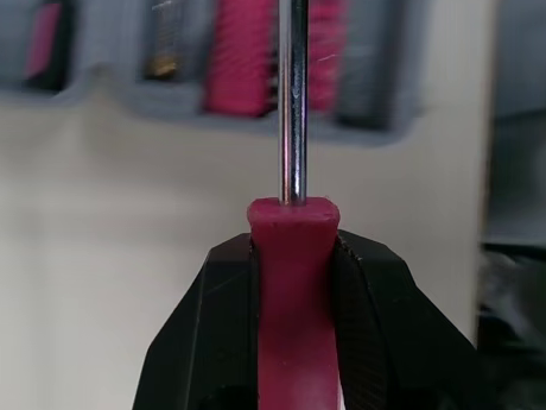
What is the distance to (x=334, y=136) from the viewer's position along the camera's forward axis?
187mm

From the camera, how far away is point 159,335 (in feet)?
0.222

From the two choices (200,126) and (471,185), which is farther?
(471,185)

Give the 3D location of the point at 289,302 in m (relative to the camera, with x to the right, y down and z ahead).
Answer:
(0.003, 0.019, 0.091)

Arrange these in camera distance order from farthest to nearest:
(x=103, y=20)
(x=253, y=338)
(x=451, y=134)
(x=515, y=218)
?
(x=515, y=218), (x=451, y=134), (x=103, y=20), (x=253, y=338)

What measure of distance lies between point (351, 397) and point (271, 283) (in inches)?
0.98

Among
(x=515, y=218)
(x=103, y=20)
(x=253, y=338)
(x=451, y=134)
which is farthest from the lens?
(x=515, y=218)

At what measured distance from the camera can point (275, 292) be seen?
3.55 inches

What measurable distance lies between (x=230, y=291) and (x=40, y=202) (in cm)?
14.5

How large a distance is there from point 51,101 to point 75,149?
21 mm

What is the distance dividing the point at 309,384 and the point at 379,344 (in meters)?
0.039

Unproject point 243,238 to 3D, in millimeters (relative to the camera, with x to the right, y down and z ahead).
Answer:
(-6, 7, 94)

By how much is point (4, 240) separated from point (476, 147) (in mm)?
208

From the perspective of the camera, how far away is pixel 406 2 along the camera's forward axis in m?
0.197

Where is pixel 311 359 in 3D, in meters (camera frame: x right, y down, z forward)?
(0.008, 0.032, 0.096)

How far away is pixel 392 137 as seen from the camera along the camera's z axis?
0.622ft

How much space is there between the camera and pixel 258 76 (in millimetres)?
184

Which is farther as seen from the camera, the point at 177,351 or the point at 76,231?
the point at 76,231

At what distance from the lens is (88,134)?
0.188m

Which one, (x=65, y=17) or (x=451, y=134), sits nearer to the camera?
(x=65, y=17)

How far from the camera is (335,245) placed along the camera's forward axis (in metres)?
0.091

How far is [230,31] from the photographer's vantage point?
0.181m

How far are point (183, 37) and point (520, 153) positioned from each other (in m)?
0.246
